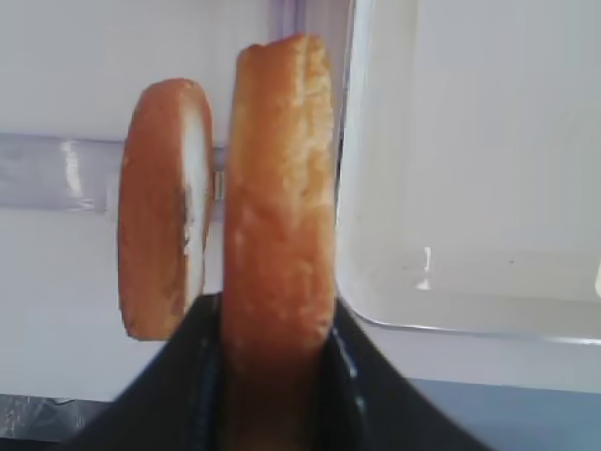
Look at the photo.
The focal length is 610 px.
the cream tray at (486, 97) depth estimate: 10 inches
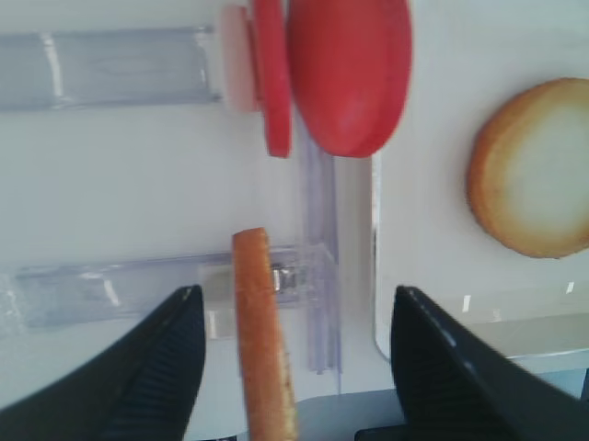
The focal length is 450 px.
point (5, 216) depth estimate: 9 inches
